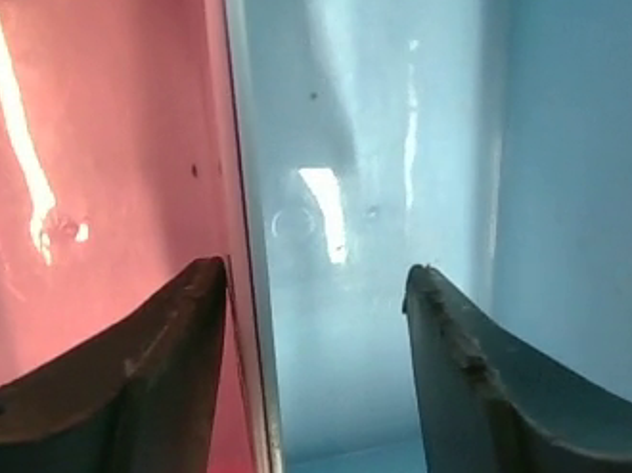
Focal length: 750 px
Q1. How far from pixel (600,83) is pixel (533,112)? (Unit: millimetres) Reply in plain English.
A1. Close to 29 mm.

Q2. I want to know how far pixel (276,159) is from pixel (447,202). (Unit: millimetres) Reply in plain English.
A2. It's about 46 mm.

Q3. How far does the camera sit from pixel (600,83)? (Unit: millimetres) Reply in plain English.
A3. 140 mm or so.

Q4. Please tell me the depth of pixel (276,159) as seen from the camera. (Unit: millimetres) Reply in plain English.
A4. Its depth is about 176 mm.

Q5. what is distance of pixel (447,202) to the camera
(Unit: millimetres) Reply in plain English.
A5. It's about 191 mm away.

